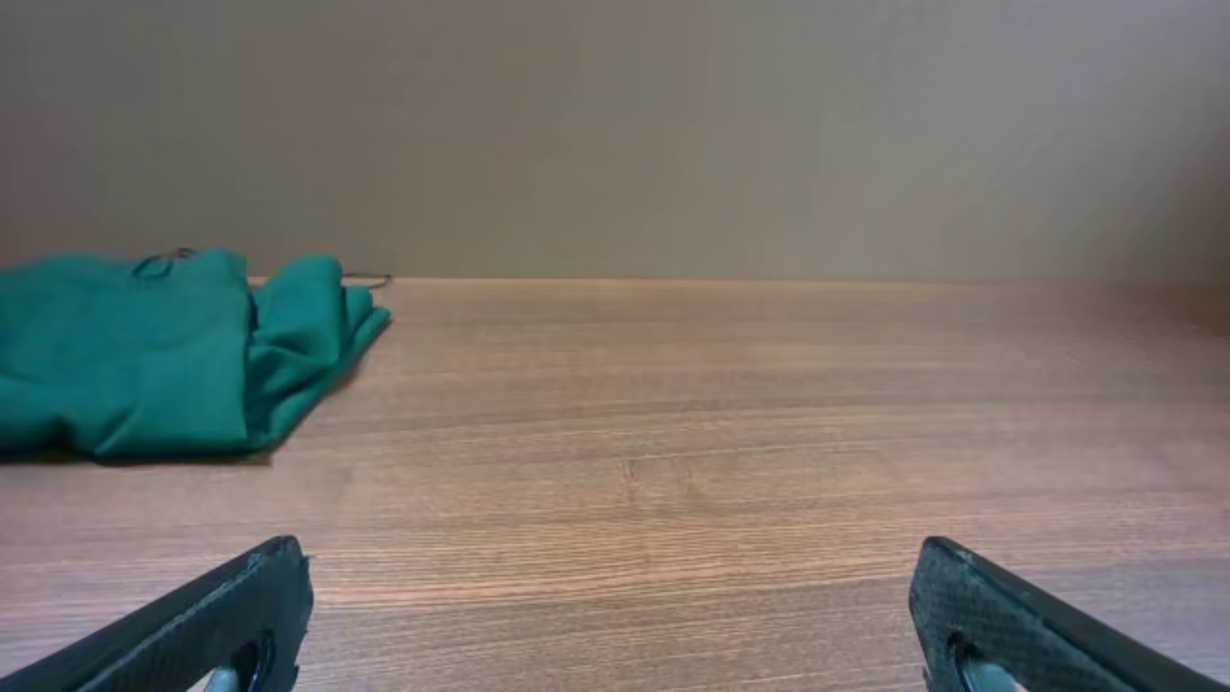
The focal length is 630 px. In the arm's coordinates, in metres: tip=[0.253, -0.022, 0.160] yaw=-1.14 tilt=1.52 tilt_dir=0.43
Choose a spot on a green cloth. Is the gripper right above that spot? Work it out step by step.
Green cloth: pixel (164, 362)
Going straight down, the gripper lands: below the image
Gap right in the image ≈ -0.269 m
Gap up in the image ≈ 0.260 m
Image right, in the arm's axes = (cos(yaw), sin(yaw)) = (cos(-1.14), sin(-1.14)) = (0.418, -0.909)
Image up, in the arm's axes = (-sin(yaw), cos(yaw)) = (0.909, 0.418)
Move = gap right × image right + gap up × image up = -0.269 × (0.418, -0.909) + 0.260 × (0.909, 0.418) = (0.124, 0.353) m
Goal = tip + move = (0.253, -0.022) + (0.124, 0.353) = (0.377, 0.331) m
Distance to move = √(0.124² + 0.353²) = 0.374 m
Lined up (within 0.02 m)? 0.374 ≥ 0.02, so no
